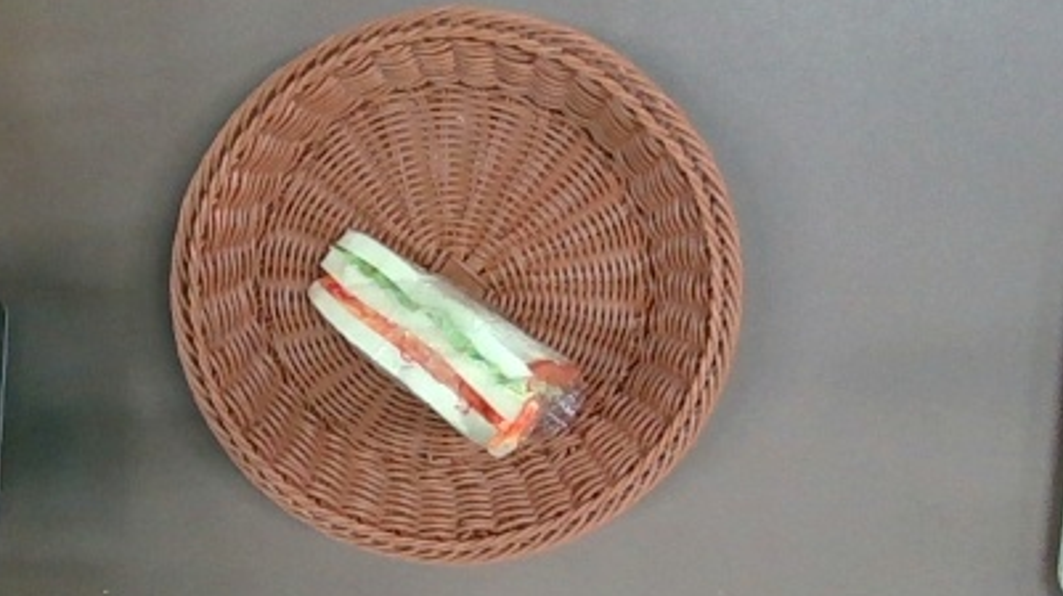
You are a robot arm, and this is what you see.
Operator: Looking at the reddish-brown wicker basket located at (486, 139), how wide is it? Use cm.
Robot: 29.1
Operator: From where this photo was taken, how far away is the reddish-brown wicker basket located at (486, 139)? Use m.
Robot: 0.547
